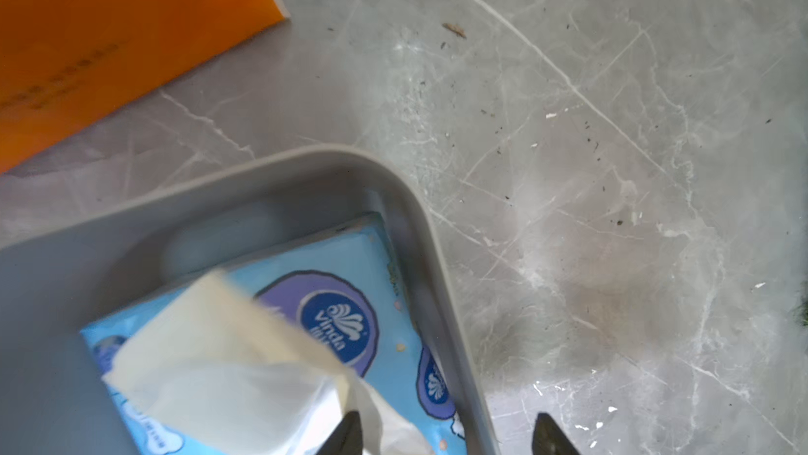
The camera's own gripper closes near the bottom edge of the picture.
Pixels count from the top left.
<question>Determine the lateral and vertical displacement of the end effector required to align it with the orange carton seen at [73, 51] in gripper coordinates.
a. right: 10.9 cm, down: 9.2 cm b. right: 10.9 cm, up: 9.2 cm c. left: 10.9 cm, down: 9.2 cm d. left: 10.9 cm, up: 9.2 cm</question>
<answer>d. left: 10.9 cm, up: 9.2 cm</answer>
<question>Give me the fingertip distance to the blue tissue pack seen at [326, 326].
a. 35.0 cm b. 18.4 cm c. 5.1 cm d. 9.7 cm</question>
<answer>c. 5.1 cm</answer>
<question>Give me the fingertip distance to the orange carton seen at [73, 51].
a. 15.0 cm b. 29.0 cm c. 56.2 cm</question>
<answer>a. 15.0 cm</answer>
